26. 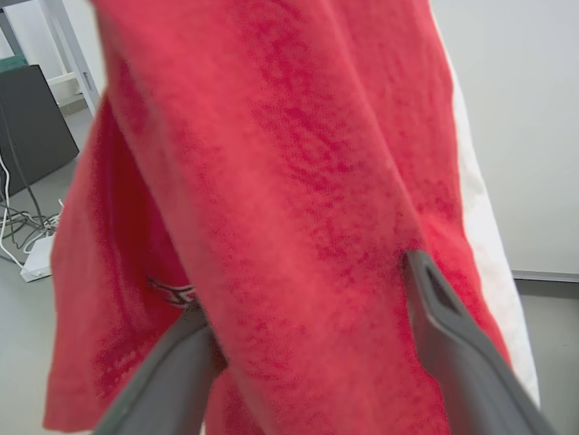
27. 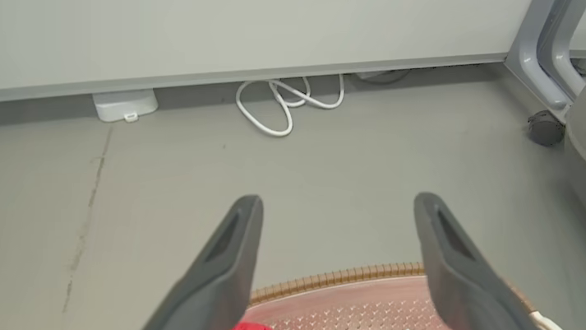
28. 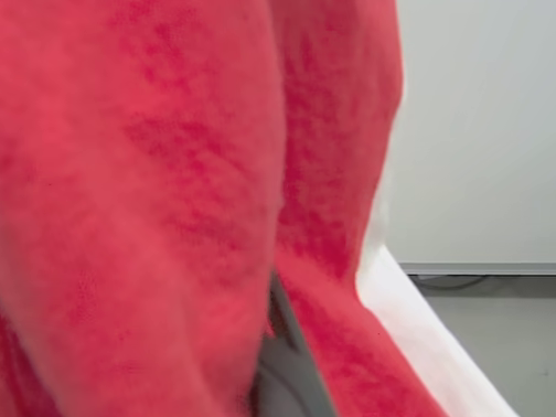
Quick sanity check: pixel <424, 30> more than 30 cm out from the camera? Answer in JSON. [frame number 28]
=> {"answer": true}
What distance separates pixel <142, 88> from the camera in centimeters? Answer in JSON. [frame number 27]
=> {"answer_cm": 66.9}
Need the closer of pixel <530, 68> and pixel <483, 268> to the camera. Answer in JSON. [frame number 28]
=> {"answer": "pixel <530, 68>"}
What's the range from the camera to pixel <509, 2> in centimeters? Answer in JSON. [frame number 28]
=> {"answer_cm": 58.8}
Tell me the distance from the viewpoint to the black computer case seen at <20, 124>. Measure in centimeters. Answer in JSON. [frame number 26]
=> {"answer_cm": 185.9}
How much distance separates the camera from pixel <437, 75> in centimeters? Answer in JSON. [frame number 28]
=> {"answer_cm": 64.1}
